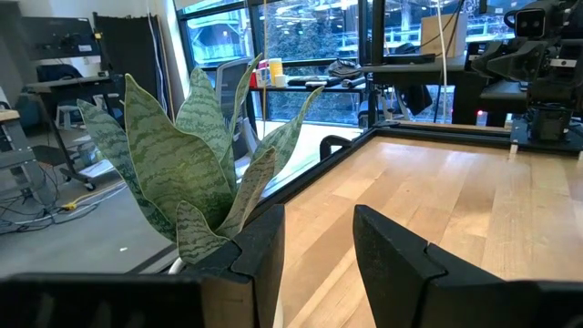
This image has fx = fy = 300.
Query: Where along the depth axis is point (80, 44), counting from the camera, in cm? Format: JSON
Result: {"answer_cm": 270.8}
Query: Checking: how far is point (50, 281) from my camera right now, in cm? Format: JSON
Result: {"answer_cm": 3.6}
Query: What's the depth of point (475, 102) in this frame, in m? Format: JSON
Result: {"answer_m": 0.955}
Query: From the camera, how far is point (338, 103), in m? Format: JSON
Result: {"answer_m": 3.573}
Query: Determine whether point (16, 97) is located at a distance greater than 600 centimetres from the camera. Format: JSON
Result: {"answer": false}
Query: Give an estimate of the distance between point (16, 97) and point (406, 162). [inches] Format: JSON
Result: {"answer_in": 157.9}
